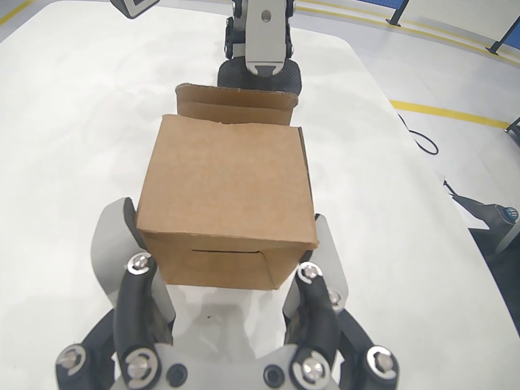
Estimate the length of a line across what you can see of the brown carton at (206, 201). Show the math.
Physical span ≈ 7.6 cm
Opposite edges: (140, 197), (313, 210)
Span in the image = √((313 - 140)² + (210 - 197)²) = 173 px
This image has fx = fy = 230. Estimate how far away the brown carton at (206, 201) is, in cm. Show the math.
Depth = focal length · physical span / span in the image = 230 · 7.6 / 173 = 10.1 cm
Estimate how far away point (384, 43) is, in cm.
203.1
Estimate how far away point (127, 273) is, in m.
0.08
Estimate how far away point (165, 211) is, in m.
0.10
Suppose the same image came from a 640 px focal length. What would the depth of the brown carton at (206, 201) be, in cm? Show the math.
Depth = focal length · physical span / span in the image = 640 · 7.6 / 173 = 28.1 cm
